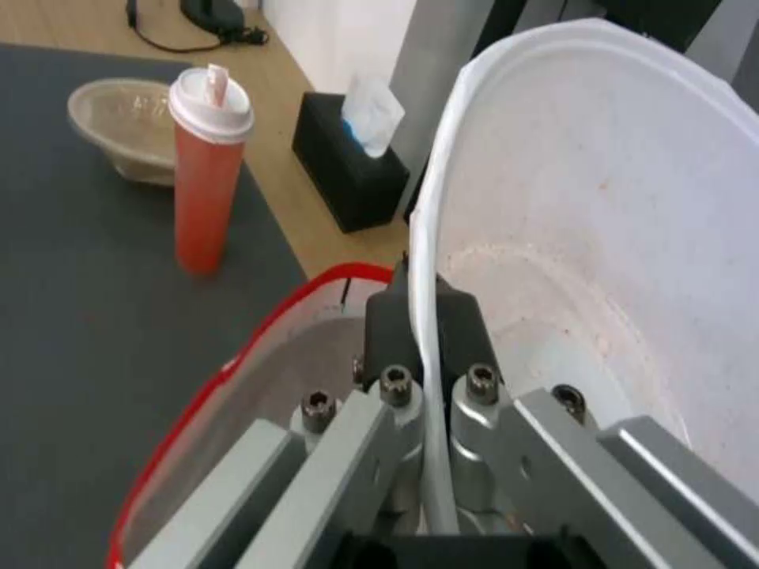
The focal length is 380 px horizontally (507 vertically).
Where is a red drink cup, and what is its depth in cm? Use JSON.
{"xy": [212, 133], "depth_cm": 40.1}
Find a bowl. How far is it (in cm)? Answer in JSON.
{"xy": [122, 115], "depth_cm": 55.9}
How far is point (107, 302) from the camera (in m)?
0.450
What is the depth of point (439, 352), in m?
0.102
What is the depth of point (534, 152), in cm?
18.4
